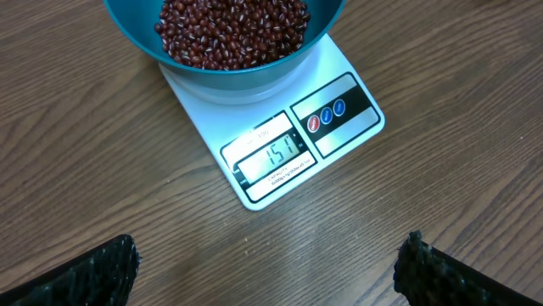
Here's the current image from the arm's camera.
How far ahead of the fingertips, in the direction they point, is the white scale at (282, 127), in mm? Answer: approx. 159 mm
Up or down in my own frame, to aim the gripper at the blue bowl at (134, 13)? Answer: up
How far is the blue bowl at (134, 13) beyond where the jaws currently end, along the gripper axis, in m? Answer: approx. 0.155 m
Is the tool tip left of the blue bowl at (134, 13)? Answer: nope
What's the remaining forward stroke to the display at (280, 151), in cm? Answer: approx. 14.7 cm
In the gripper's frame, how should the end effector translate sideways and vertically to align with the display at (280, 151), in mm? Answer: right by 7 mm, down by 33 mm
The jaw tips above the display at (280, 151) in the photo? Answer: nope
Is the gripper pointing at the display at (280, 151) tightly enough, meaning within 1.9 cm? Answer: nope
